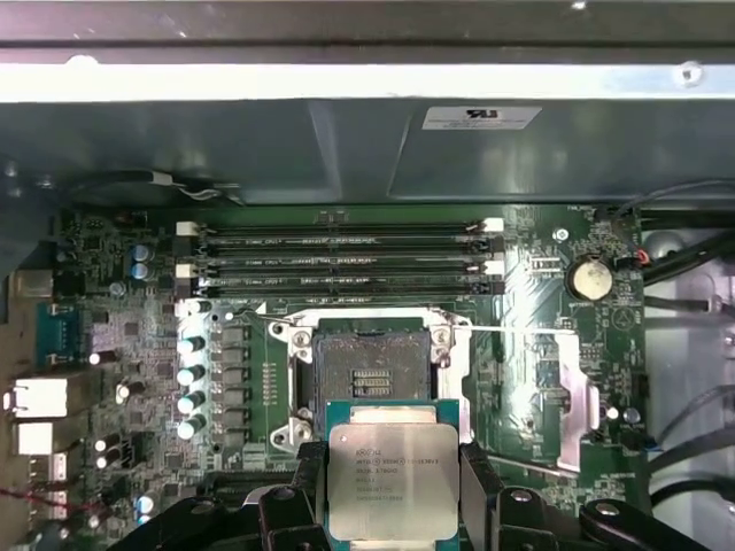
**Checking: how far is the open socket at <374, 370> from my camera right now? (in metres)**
0.229

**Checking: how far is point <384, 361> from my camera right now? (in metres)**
0.229

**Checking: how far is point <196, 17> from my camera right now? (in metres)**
0.084

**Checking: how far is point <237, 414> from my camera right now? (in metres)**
0.225

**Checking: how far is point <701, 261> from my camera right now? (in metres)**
0.244

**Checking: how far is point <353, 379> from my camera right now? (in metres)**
0.229

